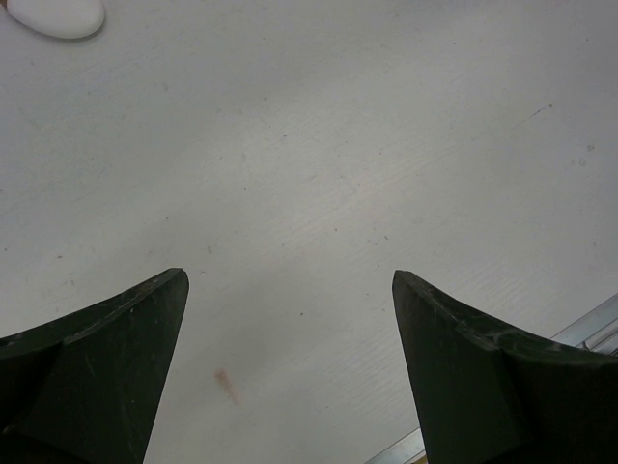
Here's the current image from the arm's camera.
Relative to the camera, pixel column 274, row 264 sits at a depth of 31 cm.
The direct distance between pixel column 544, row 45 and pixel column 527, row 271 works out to 20 cm.
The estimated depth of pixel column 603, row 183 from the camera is 31 cm.
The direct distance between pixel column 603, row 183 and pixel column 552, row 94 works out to 9 cm.
